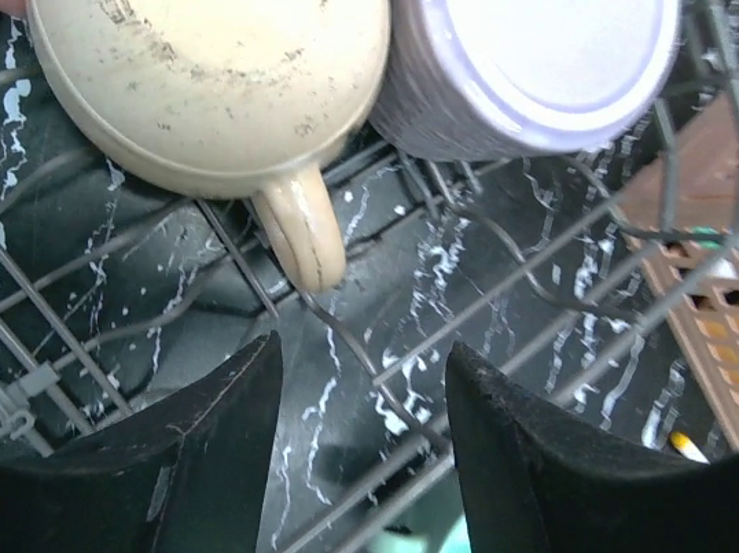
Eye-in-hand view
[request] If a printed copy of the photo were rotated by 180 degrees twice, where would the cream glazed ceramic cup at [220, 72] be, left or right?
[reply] left
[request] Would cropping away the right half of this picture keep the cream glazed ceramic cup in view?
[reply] yes
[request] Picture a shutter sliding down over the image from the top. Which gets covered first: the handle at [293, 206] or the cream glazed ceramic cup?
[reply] the cream glazed ceramic cup
